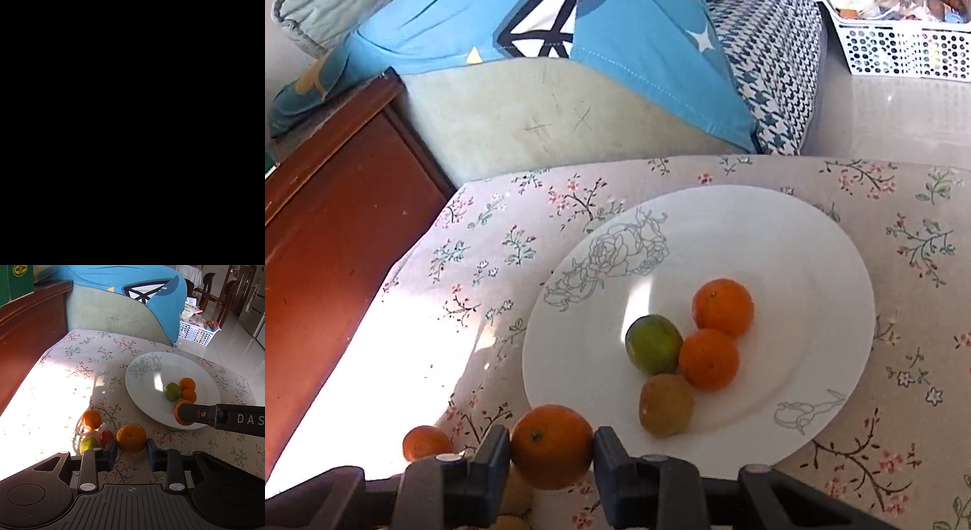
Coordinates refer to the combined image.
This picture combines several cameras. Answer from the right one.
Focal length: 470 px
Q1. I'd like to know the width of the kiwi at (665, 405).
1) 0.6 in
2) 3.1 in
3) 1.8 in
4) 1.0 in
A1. 4

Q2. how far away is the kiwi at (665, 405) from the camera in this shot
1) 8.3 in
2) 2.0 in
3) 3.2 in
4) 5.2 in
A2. 1

